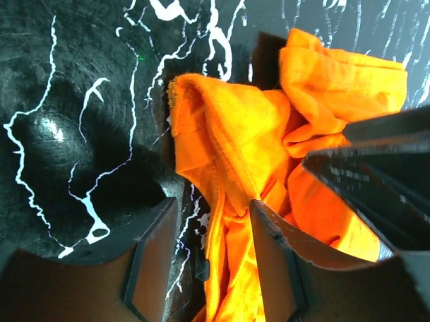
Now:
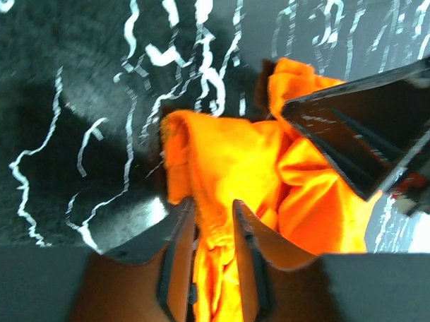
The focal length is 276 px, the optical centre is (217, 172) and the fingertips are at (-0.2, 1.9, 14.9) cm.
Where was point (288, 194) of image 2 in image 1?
[295, 167]
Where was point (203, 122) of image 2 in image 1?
[216, 87]
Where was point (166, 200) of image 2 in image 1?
[173, 171]
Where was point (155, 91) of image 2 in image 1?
[159, 50]
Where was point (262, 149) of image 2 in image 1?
[273, 118]
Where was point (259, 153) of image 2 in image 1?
[271, 122]
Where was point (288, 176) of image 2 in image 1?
[296, 150]
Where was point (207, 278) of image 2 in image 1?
[220, 254]
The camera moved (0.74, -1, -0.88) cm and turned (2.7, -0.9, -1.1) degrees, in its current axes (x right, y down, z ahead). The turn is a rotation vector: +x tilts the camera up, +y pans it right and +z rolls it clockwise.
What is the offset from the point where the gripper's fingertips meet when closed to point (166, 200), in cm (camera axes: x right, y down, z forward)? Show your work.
Match in image 1: (173, 171)
Lens distortion: small
Corrected for the turn = (173, 171) rotated by (-2.7, 0.9, 1.1) degrees = (177, 183)
Shift in y = 183 - 200 = -17 px
Pixels from centre = 183 - 172 = 11 px
Depth = (focal length * move down - pixels from centre * move ahead) / shift = (276 * (-1) - 11 * (-0.88)) / (-17) = (-276 - (-9.68)) / (-17) = -266.32 / (-17) = 15.7 cm
Right of the camera = (x - centre x) * depth / focal length = (166 - 217) * 15.7 / 276 = -2.9 cm
Down from the camera = (y - centre y) * depth / focal length = (200 - 172) * 15.7 / 276 = 1.6 cm
From the fingertips = (right, down, depth) - fingertips = (-2.9, 1.6, 15.7) - (-0.2, 1.9, 14.9) = (-2.7, -0.3, 0.8) cm
Would the fingertips close on that exact spot? maybe
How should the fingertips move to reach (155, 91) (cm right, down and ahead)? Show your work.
Match in image 1: (159, 50)
Lens distortion: small
Corrected for the turn = (159, 50) rotated by (-2.7, 0.9, 1.1) degrees = (167, 65)
Shift in y = 65 - 91 = -26 px
Pixels from centre = 65 - 172 = -107 px
Depth = (focal length * move down - pixels from centre * move ahead) / shift = (276 * (-1) - (-107) * (-0.88)) / (-26) = (-276 - 94.16) / (-26) = -370.16 / (-26) = 14.2 cm
Right of the camera = (x - centre x) * depth / focal length = (155 - 217) * 14.2 / 276 = -3.2 cm
Down from the camera = (y - centre y) * depth / focal length = (91 - 172) * 14.2 / 276 = -4.2 cm
From the fingertips = (right, down, depth) - fingertips = (-3.2, -4.2, 14.2) - (-0.2, 1.9, 14.9) = (-3.0, -6.1, -0.7) cm
Would the fingertips close on that exact spot? no
